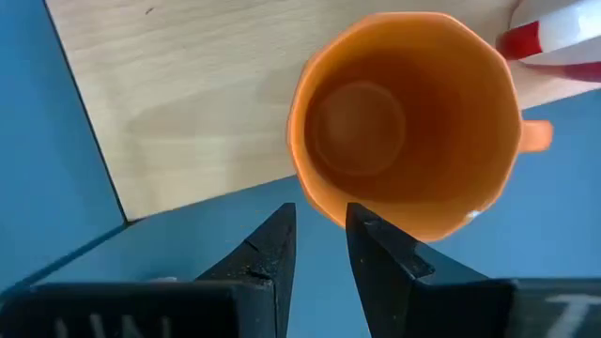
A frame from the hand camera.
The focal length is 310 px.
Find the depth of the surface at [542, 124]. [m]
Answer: 0.125 meters.
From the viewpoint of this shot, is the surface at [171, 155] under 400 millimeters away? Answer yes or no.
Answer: Yes.
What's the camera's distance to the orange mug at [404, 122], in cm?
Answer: 20.3 centimeters.
